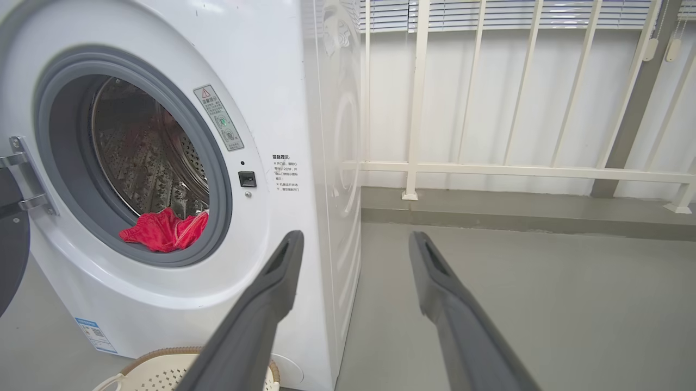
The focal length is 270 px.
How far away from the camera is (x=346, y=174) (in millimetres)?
523

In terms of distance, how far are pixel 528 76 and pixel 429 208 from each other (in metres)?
0.64

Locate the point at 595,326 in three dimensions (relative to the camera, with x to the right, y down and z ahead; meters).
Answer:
(0.668, 0.295, 0.681)

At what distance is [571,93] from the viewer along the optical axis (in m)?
1.00

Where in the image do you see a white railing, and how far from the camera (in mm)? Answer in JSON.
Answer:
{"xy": [489, 168], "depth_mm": 1194}

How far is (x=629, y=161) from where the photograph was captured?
1141 millimetres

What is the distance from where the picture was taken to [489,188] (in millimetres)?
1370

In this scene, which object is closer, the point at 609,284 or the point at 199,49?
the point at 199,49

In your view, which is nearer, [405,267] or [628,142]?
[405,267]

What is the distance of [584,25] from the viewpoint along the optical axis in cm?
91.5

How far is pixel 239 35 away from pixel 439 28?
1101 mm

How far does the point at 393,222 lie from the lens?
124.7 centimetres

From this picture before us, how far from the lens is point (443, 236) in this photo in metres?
1.13

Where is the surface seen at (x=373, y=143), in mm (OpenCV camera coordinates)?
(137, -378, 1372)

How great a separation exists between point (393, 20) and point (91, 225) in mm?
1255

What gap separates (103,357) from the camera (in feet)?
2.12

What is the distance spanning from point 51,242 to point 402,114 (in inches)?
50.15

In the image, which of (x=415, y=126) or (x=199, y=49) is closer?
(x=199, y=49)
